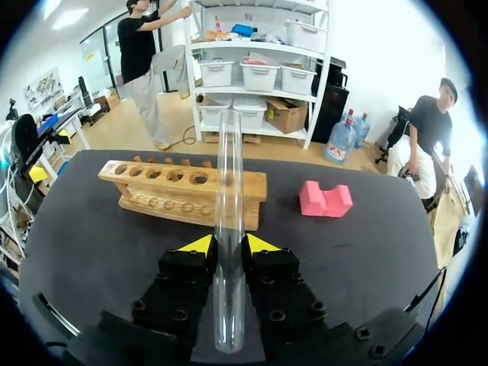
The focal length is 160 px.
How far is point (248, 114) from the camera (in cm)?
139.1
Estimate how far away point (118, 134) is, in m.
1.880
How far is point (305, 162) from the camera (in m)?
1.453
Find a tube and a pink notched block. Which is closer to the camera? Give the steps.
Tube: pixel (229, 282), depth ≈ 9.3 cm
Pink notched block: pixel (334, 202), depth ≈ 22.4 cm
Compare the depths: 9.3 < 22.4
Closer to the camera: tube
